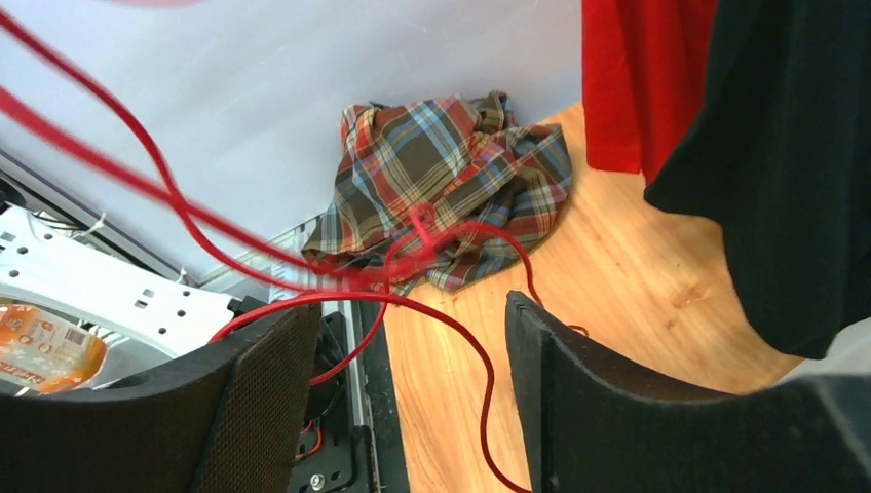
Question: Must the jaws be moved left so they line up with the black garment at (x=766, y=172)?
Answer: no

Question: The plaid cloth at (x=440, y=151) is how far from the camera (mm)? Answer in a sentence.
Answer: I'd say 465 millimeters.

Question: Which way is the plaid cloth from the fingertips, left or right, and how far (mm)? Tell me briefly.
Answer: Something like 14 millimeters to the right.

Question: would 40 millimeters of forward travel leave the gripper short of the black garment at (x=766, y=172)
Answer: yes

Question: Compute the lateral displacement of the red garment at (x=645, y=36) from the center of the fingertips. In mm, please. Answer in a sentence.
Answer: My estimate is 131 millimeters to the right.

